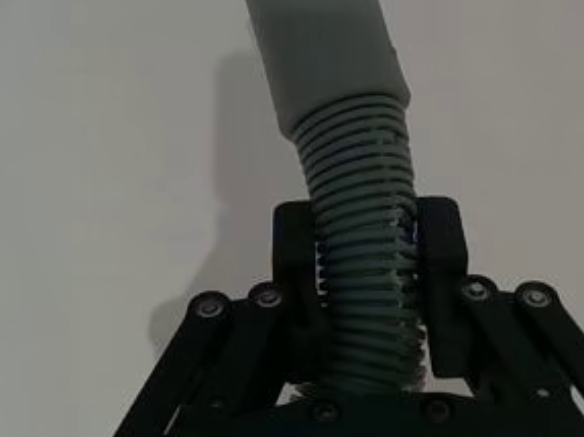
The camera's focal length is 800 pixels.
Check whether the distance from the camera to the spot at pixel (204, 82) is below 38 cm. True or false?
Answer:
True
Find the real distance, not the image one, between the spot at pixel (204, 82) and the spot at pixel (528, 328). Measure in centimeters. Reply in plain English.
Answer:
The distance separating the spot at pixel (204, 82) and the spot at pixel (528, 328) is roughly 16 cm.
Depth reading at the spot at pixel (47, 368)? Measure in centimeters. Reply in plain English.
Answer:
From the viewpoint of this photo, the spot at pixel (47, 368) is 23 cm away.
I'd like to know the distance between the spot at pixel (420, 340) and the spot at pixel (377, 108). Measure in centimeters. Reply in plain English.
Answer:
The spot at pixel (420, 340) and the spot at pixel (377, 108) are 5 cm apart.
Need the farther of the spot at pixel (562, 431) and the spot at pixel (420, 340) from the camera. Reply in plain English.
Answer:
Looking at the spot at pixel (562, 431) and the spot at pixel (420, 340), the one further back is the spot at pixel (420, 340).
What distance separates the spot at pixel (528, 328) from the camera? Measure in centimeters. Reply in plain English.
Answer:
By my estimate, the spot at pixel (528, 328) is 15 cm from the camera.
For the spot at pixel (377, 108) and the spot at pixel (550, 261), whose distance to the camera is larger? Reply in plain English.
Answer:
From the camera's viewpoint, the farther of the spot at pixel (377, 108) and the spot at pixel (550, 261) is the spot at pixel (550, 261).
